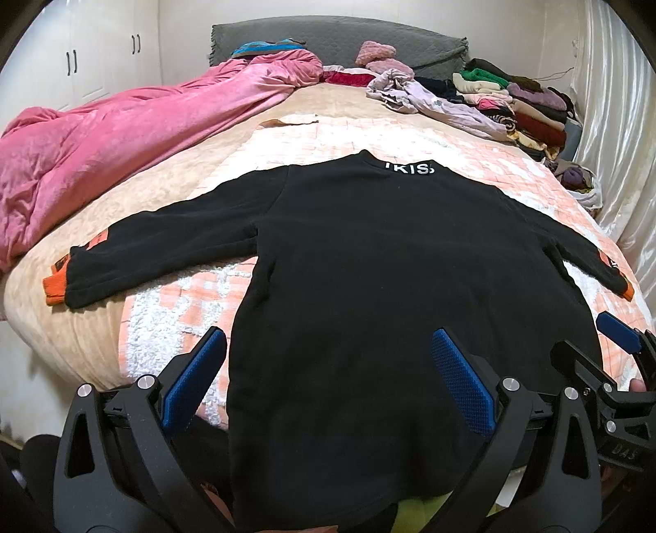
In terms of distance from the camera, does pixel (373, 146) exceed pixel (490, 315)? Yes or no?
yes
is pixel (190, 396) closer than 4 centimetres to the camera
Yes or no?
no
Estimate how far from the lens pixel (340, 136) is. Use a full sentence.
Pixel (340, 136) lies at roughly 52 centimetres from the camera.
